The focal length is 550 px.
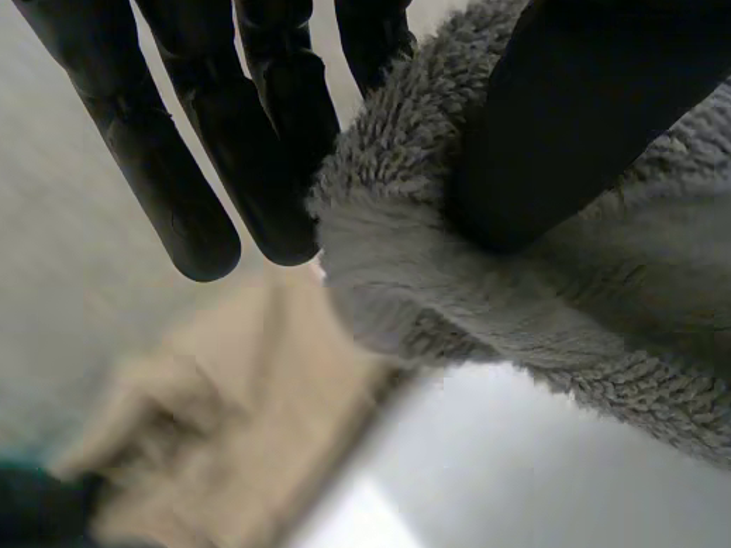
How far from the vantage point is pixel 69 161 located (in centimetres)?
53.5

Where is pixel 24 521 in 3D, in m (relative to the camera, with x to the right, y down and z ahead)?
(-0.221, 0.161, 0.351)

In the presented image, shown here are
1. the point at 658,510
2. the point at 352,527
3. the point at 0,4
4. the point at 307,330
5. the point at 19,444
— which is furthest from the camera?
the point at 19,444

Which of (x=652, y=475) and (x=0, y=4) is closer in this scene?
(x=652, y=475)

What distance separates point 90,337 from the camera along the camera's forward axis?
22.80 inches

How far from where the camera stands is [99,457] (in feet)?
1.333

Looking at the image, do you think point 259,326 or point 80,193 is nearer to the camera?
point 259,326

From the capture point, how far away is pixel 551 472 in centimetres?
23.0

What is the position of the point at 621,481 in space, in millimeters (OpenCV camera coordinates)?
(97, 78, 210)

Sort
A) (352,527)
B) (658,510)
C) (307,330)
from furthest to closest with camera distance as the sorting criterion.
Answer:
(307,330) → (352,527) → (658,510)

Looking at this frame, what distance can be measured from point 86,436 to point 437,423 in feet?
0.912

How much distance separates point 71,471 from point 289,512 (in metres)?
0.204

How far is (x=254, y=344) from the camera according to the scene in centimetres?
39.3

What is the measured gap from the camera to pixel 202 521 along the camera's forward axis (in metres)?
0.300

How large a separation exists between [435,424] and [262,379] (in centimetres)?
13.0

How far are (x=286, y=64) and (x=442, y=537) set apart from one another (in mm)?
201

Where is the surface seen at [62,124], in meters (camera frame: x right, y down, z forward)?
(-0.294, -0.145, 0.526)

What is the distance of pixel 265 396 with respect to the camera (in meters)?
0.344

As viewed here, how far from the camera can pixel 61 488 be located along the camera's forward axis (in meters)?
0.391

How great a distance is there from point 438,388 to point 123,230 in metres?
0.410

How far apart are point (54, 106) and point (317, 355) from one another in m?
0.392

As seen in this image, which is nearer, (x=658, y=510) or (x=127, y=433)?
(x=658, y=510)

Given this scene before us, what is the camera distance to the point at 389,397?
314 millimetres
